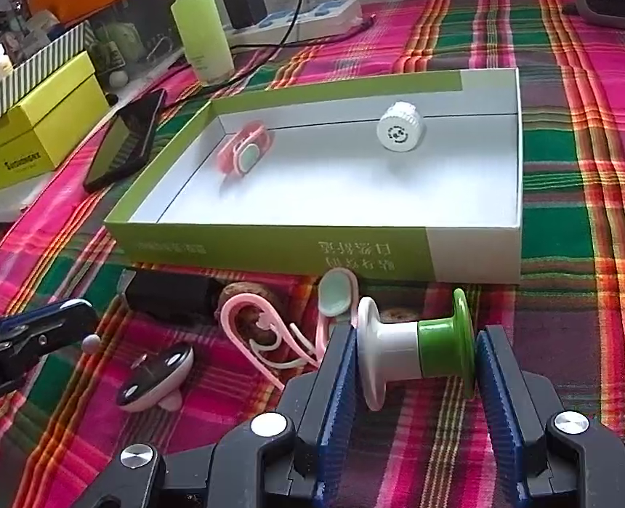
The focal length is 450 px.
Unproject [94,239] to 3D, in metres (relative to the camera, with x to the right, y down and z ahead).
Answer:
(-0.180, -0.009, 0.335)

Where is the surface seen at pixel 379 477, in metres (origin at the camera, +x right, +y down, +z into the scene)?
(0.021, 0.082, 0.148)

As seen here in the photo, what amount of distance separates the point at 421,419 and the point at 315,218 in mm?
136

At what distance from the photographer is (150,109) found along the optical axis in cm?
46.3

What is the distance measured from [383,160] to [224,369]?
0.518 feet

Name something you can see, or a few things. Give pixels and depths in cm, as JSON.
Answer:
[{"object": "box", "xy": [476, 241], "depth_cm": 16.9}, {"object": "remote", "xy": [156, 379], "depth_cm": 18.6}, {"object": "spool", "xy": [414, 350], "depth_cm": 11.7}, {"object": "clip", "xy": [245, 152], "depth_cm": 31.0}]

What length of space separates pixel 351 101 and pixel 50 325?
0.243m

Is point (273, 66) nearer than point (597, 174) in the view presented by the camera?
No

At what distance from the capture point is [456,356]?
11.3cm

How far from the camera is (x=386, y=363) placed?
0.391 ft

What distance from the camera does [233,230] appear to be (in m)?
0.219

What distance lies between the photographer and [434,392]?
0.540ft

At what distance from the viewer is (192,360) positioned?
0.656ft

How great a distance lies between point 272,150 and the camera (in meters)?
0.326

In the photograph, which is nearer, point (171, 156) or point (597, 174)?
point (597, 174)

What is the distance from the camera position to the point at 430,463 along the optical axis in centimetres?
14.5

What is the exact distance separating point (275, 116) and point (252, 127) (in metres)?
0.023

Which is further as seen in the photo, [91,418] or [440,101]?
[440,101]
